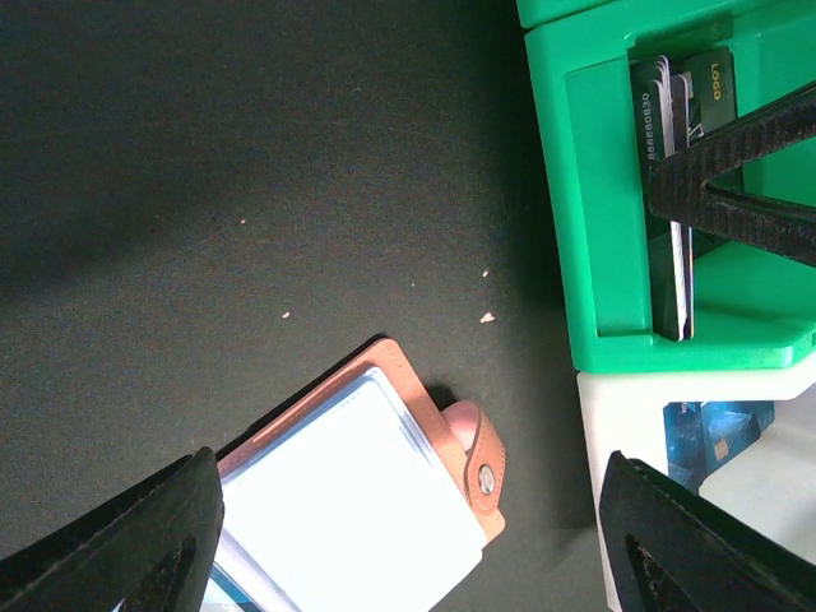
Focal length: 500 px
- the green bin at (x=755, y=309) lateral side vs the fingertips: right
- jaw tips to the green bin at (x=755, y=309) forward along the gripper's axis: 0.089 meters
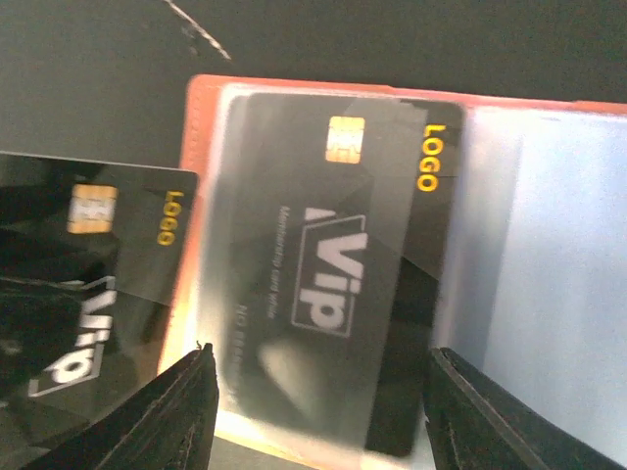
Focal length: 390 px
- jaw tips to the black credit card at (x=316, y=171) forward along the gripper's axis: 0.022 meters
